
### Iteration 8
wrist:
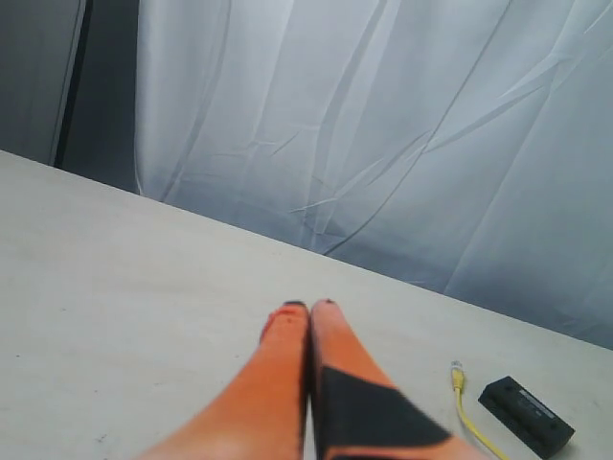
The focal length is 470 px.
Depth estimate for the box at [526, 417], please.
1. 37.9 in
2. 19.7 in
2. 19.7 in

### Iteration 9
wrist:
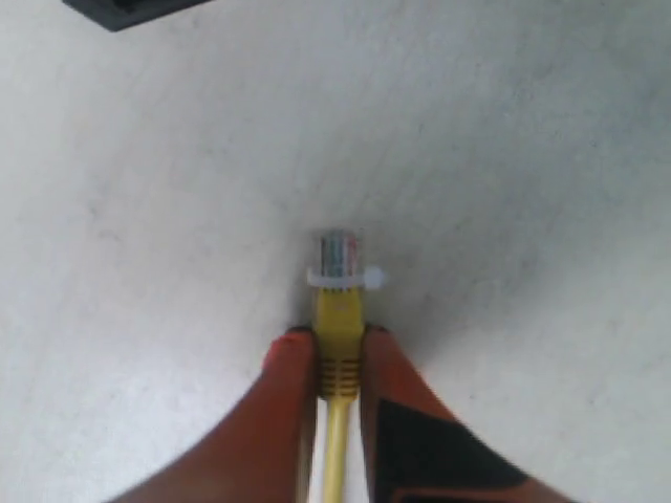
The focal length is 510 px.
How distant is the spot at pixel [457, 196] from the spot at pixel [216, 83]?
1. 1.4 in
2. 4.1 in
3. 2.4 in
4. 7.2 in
3. 2.4 in
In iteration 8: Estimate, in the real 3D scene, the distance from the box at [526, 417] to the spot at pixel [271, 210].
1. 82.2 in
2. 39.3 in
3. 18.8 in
3. 18.8 in
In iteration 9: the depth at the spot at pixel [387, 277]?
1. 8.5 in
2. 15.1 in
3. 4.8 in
3. 4.8 in
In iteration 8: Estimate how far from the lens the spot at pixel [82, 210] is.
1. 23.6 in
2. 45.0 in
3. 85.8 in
1. 23.6 in
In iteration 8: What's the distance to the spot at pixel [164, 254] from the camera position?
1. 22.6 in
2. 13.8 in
1. 22.6 in
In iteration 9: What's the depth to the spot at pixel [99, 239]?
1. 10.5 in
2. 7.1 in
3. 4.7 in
3. 4.7 in
